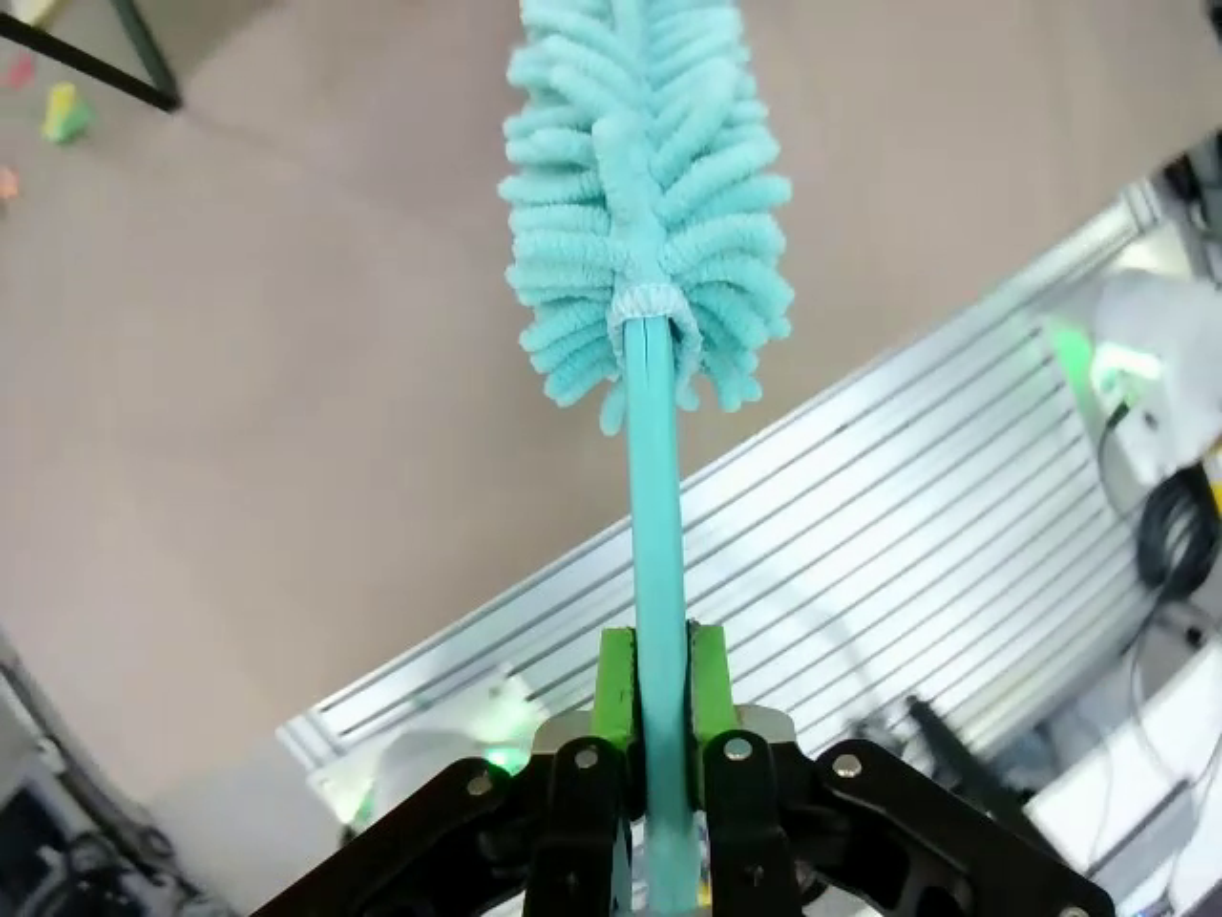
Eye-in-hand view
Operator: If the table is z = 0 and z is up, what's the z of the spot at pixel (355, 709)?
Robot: The spot at pixel (355, 709) is 0.00 meters above the table.
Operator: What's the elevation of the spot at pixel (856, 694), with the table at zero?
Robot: Relative to the table, the height of the spot at pixel (856, 694) is 0.00 meters.
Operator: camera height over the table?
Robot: The lens's height over the table is 0.55 meters.
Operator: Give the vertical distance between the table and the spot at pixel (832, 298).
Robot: Relative to the table, the height of the spot at pixel (832, 298) is 0.14 meters.
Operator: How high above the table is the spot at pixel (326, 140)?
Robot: Relative to the table, the height of the spot at pixel (326, 140) is 0.15 meters.
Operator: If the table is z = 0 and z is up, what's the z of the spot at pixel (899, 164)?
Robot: Relative to the table, the height of the spot at pixel (899, 164) is 0.14 meters.
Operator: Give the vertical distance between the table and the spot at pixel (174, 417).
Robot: Relative to the table, the height of the spot at pixel (174, 417) is 0.14 meters.
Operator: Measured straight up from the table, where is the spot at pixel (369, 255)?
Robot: Relative to the table, the height of the spot at pixel (369, 255) is 0.14 meters.
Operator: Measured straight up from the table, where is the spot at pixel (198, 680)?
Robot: Relative to the table, the height of the spot at pixel (198, 680) is 0.14 meters.
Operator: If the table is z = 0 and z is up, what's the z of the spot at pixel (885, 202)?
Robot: Relative to the table, the height of the spot at pixel (885, 202) is 0.14 meters.
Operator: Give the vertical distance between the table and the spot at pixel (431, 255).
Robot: Measured up from the table, the spot at pixel (431, 255) is at 0.14 meters.
